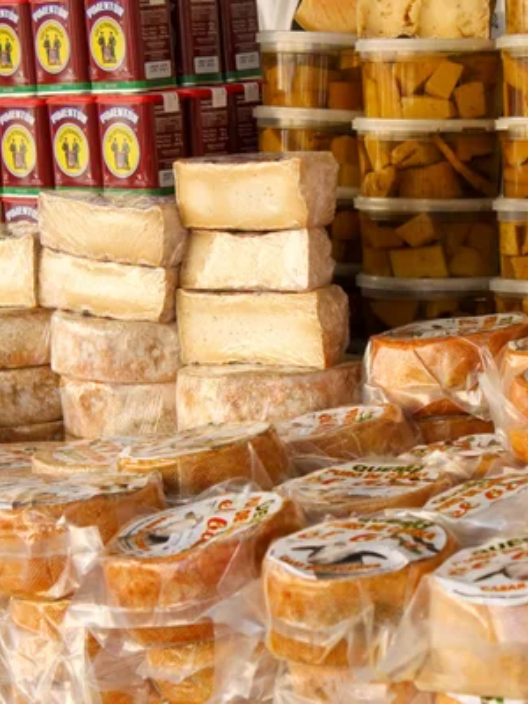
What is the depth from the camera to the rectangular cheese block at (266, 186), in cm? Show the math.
Edge pixels: (175, 194), (337, 188)
Physical span across the line of sight ≈ 29.9 cm
Span in pixels = √((337 − 175)² + (194 − 188)²) = 162 px
Focal length ≈ 1540 px
Distance from the camera = focal length × physical span ÷ span in pixels = 1540 × 29.9 ÷ 162 = 284.2 cm
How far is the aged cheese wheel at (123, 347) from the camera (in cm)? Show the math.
Edge pixels: (50, 343), (180, 358)
Physical span across the line of sight ≈ 25.5 cm
Span in pixels = √((180 − 50)² + (358 − 343)²) = 131 px
Distance from the camera = focal length × physical span ÷ span in pixels = 1540 × 25.5 ÷ 131 = 299.8 cm
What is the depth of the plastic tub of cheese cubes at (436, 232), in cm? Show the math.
Edge pixels: (360, 237), (497, 239)
Physical span across the line of sight ≈ 28.7 cm
Span in pixels = √((497 − 360)² + (239 − 237)²) = 137 px
Distance from the camera = focal length × physical span ÷ span in pixels = 1540 × 28.7 ÷ 137 = 322.6 cm
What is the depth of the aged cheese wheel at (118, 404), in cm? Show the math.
Edge pixels: (61, 407), (175, 407)
Physical span across the line of sight ≈ 22.5 cm
Span in pixels = 175 − 61 = 114 px
Distance from the camera = focal length × physical span ÷ span in pixels = 1540 × 22.5 ÷ 114 = 303.9 cm
